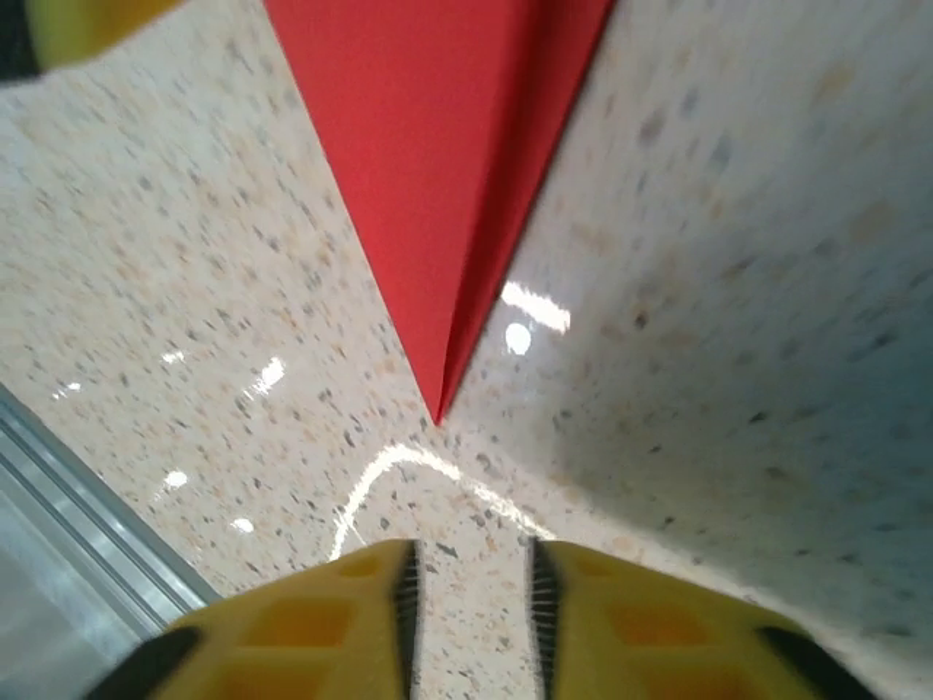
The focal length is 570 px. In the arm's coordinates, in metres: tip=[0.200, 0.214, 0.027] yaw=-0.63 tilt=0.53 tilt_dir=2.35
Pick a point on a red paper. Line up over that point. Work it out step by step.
Red paper: at (439, 101)
Going straight down, the gripper lands at: (534, 496)
Error right in the picture ≈ -0.018 m
Error up in the picture ≈ 0.070 m
Picture right, in the arm's axes = (cos(yaw), sin(yaw)) = (cos(-0.63), sin(-0.63)) = (0.808, -0.589)
Picture up, in the arm's axes = (-sin(yaw), cos(yaw)) = (0.589, 0.808)
Move = error right * picture right + error up * picture up = -0.018 * (0.808, -0.589) + 0.070 * (0.589, 0.808) = (0.027, 0.067) m
New position = tip + move = (0.200, 0.214) + (0.027, 0.067) = (0.227, 0.281) m
Distance to move = sqrt(0.027^2 + 0.067^2) = 0.072 m
Lined up already (within 0.02 m)? 0.072 >= 0.02, so no
